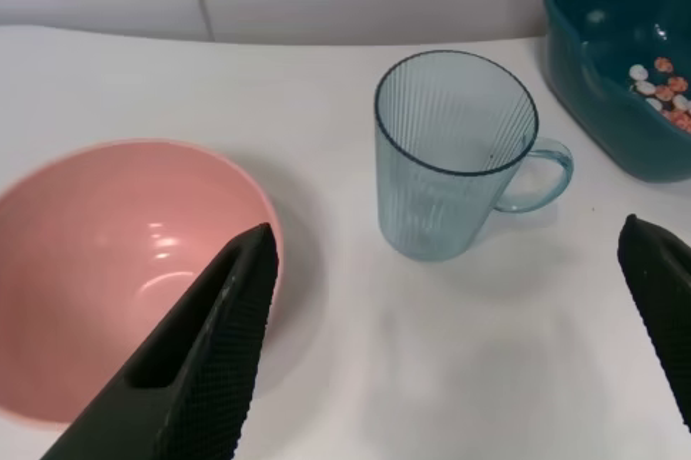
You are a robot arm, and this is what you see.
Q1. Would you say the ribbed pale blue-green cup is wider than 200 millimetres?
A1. no

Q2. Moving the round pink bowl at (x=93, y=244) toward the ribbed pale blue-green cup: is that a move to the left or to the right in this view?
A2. right

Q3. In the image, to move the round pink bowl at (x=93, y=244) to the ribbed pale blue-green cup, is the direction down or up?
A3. up

